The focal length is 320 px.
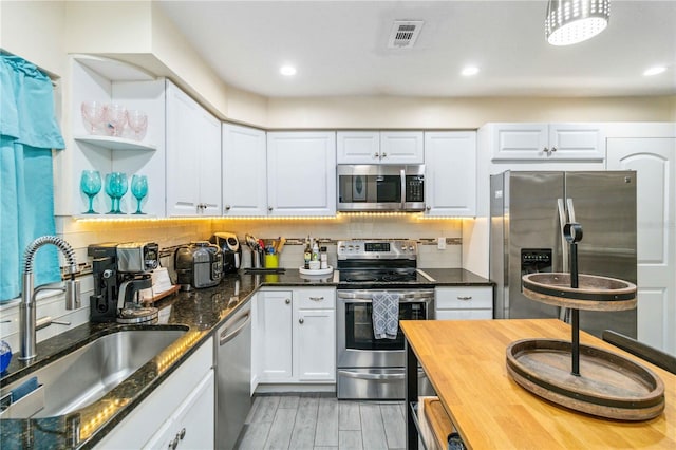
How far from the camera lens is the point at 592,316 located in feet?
8.04

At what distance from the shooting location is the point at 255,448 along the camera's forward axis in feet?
6.91

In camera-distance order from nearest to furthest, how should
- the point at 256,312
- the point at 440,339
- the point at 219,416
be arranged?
the point at 440,339
the point at 219,416
the point at 256,312

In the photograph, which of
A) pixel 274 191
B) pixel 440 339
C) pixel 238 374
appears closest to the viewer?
pixel 440 339

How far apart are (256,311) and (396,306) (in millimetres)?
1125

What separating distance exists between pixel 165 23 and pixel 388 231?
7.96 ft

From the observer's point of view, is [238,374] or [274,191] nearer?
[238,374]

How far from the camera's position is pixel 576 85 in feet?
8.82

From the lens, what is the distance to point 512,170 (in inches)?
101

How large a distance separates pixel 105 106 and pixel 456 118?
2.66 meters

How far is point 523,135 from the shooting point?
2.73 m

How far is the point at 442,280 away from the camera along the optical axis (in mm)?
2742

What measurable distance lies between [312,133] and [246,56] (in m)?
0.93

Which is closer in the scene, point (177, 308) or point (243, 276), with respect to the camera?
point (177, 308)

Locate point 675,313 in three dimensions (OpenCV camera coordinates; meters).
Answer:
(2.79, 0.73, 2.65)

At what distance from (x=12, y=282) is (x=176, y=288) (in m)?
1.00

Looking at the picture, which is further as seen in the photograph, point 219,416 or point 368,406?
point 368,406

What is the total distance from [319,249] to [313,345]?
36.7 inches

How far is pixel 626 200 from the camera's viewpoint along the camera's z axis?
2.41 m

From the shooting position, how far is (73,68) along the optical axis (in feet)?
5.30

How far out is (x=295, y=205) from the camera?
3.02 m

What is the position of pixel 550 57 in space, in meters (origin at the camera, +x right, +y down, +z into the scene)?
(1.49, -1.17, 2.25)

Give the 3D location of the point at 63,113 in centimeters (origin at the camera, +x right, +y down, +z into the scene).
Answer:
(-135, -55, 158)
